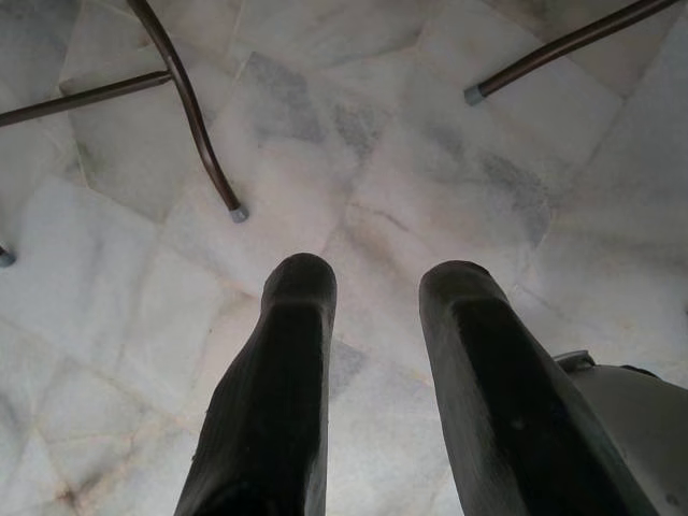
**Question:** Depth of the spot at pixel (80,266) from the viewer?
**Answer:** 75.0 centimetres

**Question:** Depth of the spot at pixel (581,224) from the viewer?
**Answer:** 60.4 centimetres

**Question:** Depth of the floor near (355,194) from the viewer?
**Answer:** 65.8 centimetres

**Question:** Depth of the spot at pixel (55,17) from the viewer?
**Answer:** 82.2 centimetres

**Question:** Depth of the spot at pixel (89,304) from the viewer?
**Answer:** 74.3 centimetres

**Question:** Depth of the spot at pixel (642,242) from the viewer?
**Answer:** 59.0 centimetres

